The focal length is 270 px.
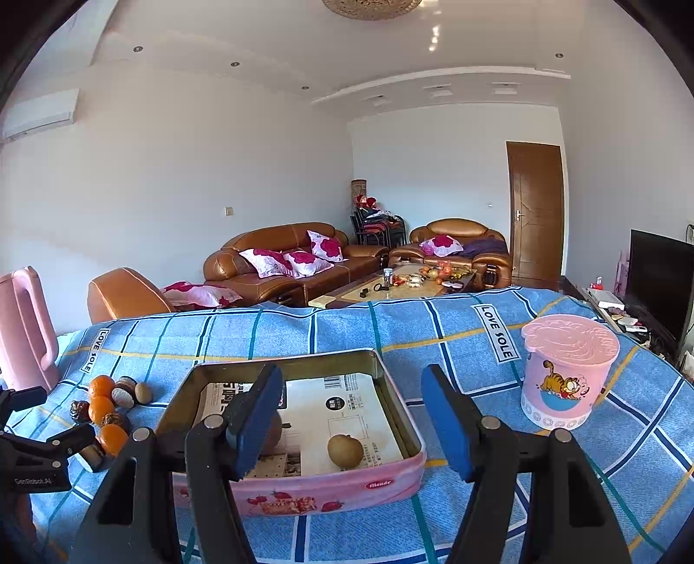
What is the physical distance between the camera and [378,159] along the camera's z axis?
4052 mm

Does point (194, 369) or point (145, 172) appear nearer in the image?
point (194, 369)

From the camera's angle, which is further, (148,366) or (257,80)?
(257,80)

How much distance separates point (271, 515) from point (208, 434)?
0.131 meters

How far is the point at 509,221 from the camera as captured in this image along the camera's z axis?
3.361 m

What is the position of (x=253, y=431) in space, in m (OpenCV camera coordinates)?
(-0.032, 0.043, 0.075)

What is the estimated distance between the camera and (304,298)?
217.0 centimetres

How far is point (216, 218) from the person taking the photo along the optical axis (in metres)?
2.370

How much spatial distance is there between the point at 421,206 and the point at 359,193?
109.7 cm

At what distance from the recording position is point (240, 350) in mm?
312

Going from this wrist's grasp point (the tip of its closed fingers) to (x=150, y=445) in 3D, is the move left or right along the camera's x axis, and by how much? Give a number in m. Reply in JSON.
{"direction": "left", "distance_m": 0.062}

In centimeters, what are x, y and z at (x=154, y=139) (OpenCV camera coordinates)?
(-176.5, -143.2, 158.9)

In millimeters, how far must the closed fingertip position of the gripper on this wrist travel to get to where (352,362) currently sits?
152

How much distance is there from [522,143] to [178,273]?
187.17 inches

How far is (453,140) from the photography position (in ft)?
11.113

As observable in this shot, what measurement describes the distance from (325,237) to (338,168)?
1.564 meters

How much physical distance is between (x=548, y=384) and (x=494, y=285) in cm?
295.6

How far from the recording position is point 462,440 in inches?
2.72

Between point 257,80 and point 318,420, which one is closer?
point 318,420

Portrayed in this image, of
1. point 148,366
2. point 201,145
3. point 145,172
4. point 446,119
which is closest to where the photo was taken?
point 148,366

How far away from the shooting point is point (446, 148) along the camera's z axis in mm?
3488

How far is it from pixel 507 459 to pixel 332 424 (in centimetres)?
19.7

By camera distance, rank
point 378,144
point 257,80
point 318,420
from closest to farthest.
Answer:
point 318,420, point 257,80, point 378,144

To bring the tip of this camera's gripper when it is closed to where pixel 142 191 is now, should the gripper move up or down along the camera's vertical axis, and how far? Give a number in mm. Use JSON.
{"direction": "up", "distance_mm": 964}

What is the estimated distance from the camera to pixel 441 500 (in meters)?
0.140

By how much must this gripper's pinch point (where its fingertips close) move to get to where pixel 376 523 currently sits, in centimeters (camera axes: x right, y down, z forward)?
(1.6, 11.3, 0.1)

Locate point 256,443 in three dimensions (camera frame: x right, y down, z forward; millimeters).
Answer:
(-31, 48, 75)
